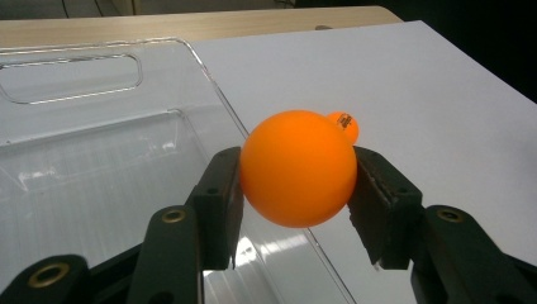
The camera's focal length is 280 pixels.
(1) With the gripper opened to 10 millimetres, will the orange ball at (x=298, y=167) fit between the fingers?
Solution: No
